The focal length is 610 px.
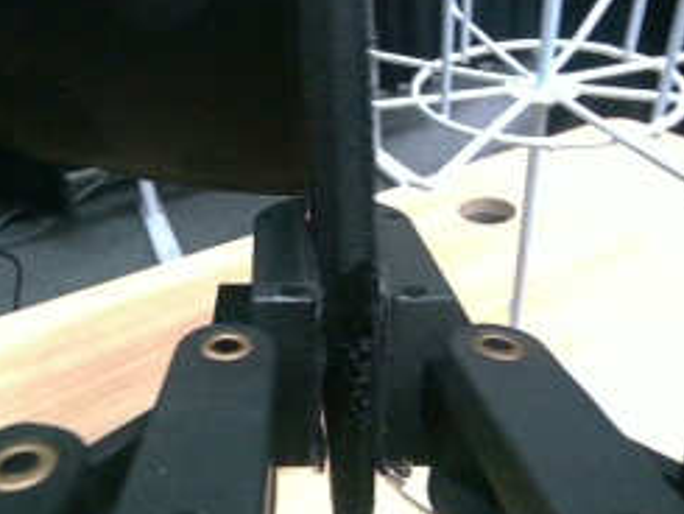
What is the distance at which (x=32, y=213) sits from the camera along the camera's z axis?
1.848 meters

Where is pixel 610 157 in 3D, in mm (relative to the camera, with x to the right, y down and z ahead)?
(263, -99, 631)

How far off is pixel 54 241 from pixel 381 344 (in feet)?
6.008

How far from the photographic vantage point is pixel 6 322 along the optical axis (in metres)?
0.468

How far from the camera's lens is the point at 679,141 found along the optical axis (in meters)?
0.652

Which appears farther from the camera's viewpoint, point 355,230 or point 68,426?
point 68,426

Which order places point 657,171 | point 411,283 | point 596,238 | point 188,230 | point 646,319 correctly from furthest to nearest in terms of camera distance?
point 188,230 > point 657,171 > point 596,238 > point 646,319 > point 411,283

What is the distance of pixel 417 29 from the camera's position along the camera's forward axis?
2.254 m

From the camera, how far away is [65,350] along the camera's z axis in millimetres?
435

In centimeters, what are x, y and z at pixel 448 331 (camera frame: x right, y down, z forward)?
(1.4, 1.0, 8.3)

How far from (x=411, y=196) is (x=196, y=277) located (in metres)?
0.222

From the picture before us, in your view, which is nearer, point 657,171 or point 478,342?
point 478,342

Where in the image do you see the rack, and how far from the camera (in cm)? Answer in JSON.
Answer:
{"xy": [543, 76], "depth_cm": 24.5}

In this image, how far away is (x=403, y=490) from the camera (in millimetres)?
331

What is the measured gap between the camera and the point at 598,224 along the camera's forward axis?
1.746 feet

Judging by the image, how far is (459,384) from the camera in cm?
7.3

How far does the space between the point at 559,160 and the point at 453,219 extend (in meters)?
0.154

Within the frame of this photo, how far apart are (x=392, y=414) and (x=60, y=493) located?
0.155 feet
